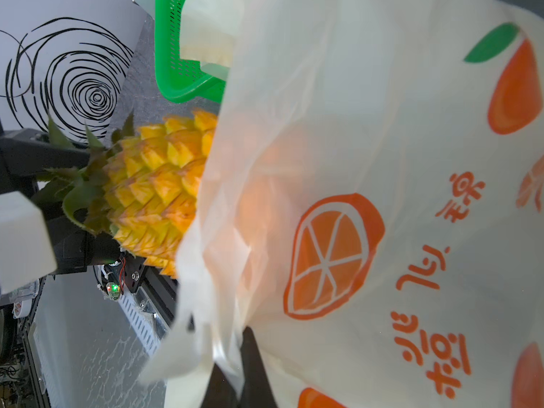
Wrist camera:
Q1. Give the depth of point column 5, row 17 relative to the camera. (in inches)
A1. The camera is 15.5 in from point column 5, row 17.

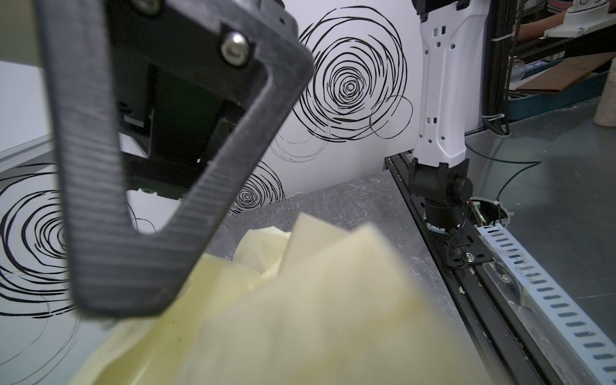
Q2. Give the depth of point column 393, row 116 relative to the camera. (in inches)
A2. The camera is 25.0 in from point column 393, row 116.

